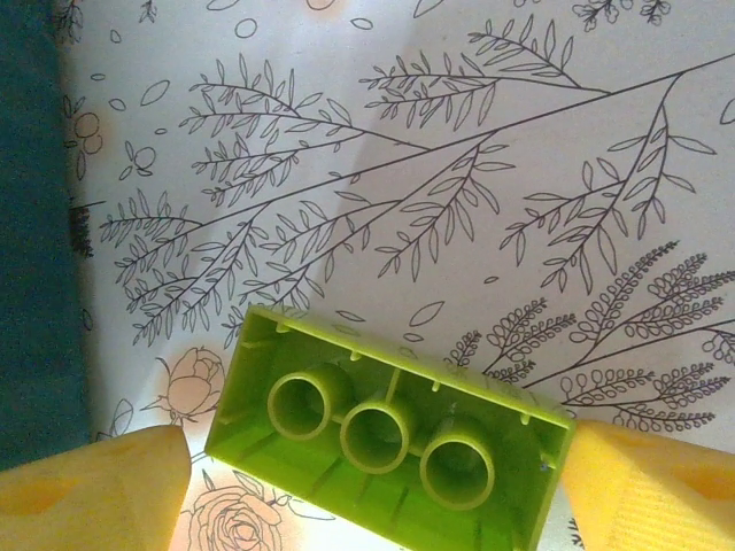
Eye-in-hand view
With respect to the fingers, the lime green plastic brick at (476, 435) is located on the right.
